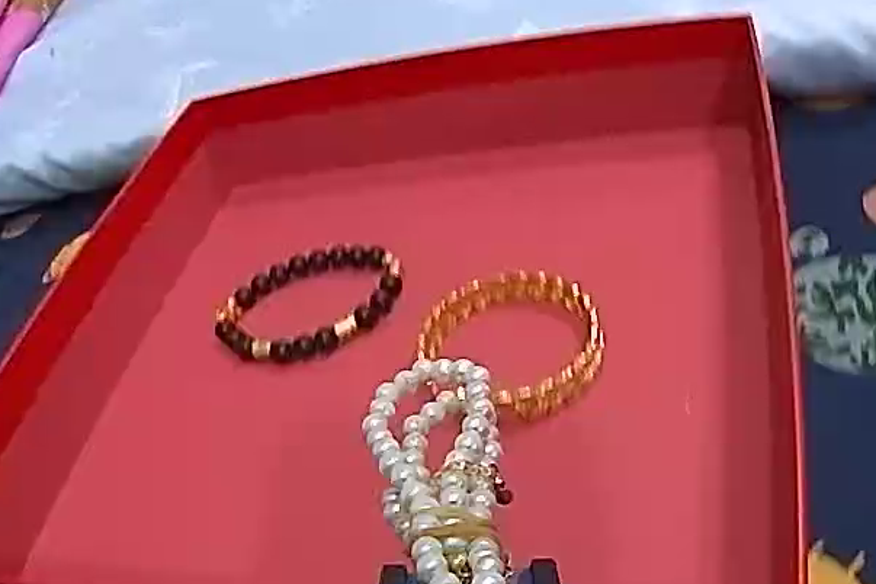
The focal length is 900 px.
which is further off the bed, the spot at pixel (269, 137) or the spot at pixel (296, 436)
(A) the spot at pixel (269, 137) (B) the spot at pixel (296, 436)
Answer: A
